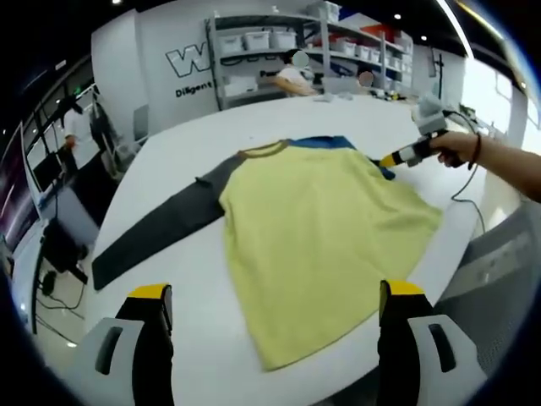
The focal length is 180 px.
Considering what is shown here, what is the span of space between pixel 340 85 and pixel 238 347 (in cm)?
166.1

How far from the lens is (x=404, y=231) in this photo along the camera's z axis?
0.735 feet

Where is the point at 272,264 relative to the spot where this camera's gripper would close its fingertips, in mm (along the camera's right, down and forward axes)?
(1, 27, 91)

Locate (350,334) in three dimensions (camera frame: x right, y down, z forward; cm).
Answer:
(8.1, 13.9, 13.9)

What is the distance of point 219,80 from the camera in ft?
5.202

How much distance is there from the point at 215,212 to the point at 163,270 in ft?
0.425

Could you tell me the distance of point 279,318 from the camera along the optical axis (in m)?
0.164

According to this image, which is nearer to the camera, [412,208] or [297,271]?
[297,271]

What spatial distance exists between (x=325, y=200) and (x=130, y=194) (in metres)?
0.492

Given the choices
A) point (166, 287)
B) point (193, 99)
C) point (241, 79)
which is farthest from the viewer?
point (193, 99)

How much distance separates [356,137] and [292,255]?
0.445 meters

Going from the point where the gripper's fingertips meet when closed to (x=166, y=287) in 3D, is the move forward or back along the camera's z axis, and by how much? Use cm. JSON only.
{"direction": "back", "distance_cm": 4.0}

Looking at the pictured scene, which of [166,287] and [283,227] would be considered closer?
[166,287]

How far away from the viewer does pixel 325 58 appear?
1829 mm

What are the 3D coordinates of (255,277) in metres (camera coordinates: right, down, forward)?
(-0.022, 0.091, 0.204)

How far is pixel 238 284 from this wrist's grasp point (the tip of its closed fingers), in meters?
0.098

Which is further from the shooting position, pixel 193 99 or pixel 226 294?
pixel 193 99

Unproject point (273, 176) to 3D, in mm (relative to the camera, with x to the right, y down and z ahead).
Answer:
(-1, -52, 355)

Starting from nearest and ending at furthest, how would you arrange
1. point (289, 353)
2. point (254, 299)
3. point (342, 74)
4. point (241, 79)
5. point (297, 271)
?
point (289, 353)
point (254, 299)
point (297, 271)
point (241, 79)
point (342, 74)

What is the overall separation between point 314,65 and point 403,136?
2.690 m

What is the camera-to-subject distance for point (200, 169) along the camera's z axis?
420 millimetres

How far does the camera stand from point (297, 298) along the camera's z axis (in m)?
0.180

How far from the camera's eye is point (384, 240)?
0.220 meters

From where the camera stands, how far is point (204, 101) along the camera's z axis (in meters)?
2.131

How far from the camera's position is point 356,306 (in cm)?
16.1

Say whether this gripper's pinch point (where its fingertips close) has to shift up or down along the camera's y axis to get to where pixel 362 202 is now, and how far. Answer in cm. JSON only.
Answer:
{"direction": "up", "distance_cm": 5.0}

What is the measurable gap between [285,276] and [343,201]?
0.160 m
